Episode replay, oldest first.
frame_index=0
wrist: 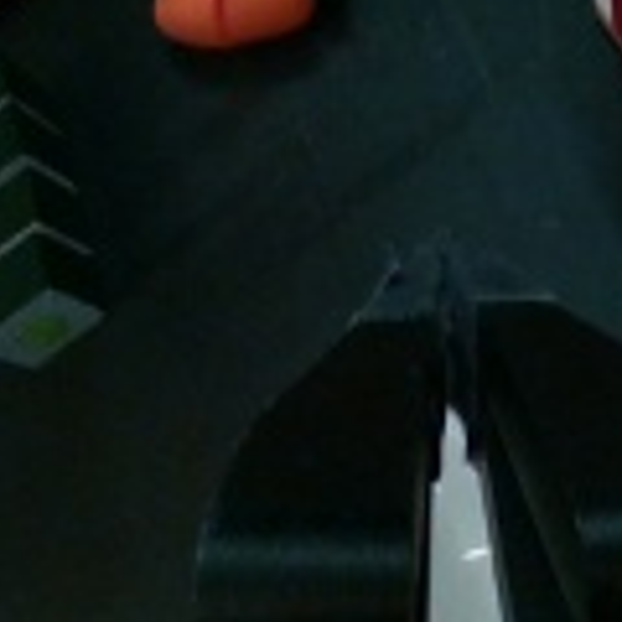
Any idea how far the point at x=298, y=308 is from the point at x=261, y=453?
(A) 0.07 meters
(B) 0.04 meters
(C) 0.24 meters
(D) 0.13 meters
C
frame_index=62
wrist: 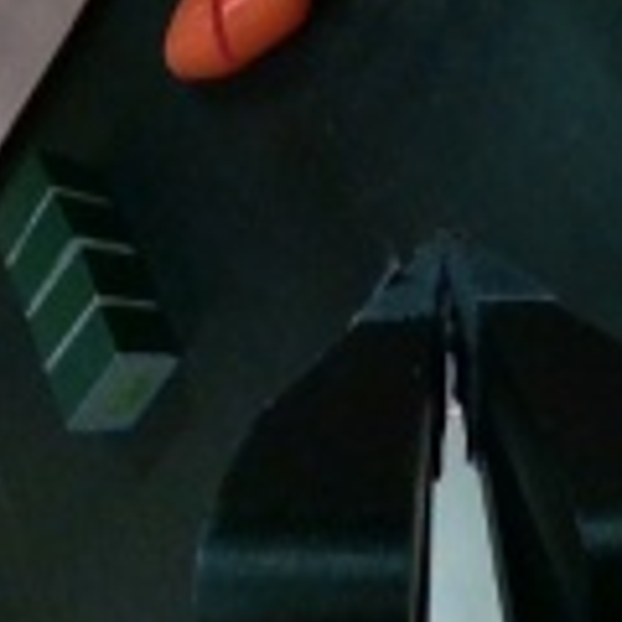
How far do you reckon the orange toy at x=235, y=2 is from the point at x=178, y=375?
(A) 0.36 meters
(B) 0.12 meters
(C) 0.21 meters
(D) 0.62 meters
B
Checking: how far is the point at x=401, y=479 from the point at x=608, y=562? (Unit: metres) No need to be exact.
0.02 meters
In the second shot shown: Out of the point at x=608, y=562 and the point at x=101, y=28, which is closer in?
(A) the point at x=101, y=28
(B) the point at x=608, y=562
B
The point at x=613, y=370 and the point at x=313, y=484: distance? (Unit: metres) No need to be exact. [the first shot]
0.04 meters
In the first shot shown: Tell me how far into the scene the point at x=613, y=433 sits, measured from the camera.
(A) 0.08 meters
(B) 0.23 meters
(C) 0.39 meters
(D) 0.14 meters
A
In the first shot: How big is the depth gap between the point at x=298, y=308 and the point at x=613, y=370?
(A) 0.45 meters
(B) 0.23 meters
B
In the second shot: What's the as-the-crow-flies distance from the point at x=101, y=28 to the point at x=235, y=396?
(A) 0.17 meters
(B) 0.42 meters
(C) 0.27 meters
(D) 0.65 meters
A
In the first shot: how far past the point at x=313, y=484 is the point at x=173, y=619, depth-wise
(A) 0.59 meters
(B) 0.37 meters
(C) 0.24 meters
C
